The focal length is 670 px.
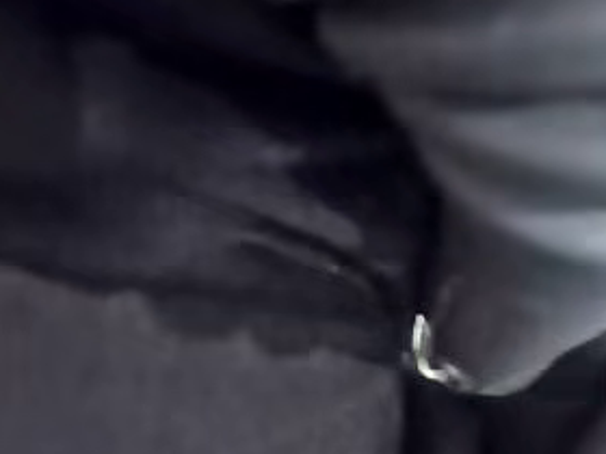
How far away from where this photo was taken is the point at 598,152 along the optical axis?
0.058 meters

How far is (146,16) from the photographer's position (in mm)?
75

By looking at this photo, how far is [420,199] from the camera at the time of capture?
82mm

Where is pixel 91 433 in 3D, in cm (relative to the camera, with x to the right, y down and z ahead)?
(-2.4, 2.4, 7.3)

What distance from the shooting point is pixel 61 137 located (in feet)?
0.257

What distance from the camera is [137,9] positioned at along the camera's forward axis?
0.243 ft

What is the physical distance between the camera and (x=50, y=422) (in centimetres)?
7.3

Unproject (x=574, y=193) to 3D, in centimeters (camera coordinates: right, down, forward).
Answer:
(2.2, -0.3, 6.0)

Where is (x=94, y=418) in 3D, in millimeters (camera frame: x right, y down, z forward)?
(-24, 22, 74)

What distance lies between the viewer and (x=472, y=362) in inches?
3.20

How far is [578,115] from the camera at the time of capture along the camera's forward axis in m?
0.056

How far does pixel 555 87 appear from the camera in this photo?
55 millimetres
